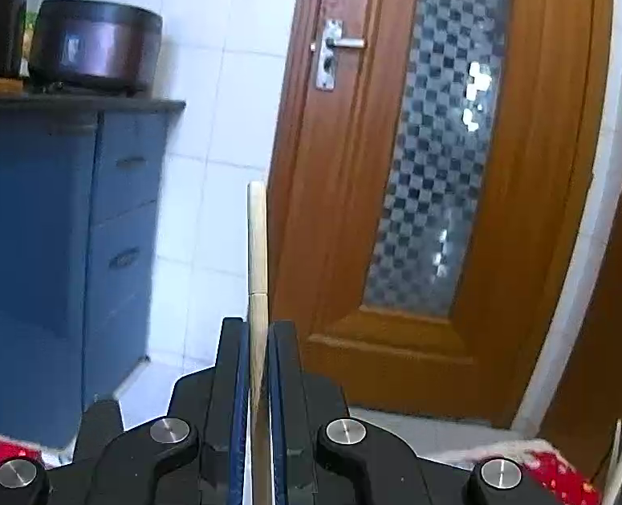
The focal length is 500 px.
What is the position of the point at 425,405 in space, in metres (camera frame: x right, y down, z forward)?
(0.347, 0.458, 1.414)

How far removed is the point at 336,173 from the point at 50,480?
121.0 cm

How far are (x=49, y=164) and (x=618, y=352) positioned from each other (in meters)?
1.239

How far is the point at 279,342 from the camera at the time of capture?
0.373 ft

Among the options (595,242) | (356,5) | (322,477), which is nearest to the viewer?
(322,477)

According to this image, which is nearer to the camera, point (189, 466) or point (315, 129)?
point (189, 466)

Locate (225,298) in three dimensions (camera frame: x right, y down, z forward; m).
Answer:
(-0.242, 0.132, 1.395)

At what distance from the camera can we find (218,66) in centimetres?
121.7

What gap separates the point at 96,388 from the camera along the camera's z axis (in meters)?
1.122

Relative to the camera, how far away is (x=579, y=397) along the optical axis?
1115 mm

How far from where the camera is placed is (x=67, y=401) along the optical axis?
972mm

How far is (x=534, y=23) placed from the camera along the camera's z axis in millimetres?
1114

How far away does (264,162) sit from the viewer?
50.45 inches

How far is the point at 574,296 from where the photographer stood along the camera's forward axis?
1283 mm

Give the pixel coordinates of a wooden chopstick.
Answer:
[258, 249]

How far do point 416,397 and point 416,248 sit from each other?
1.481 ft

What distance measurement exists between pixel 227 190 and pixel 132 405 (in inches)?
25.38

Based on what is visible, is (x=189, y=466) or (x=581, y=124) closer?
(x=189, y=466)
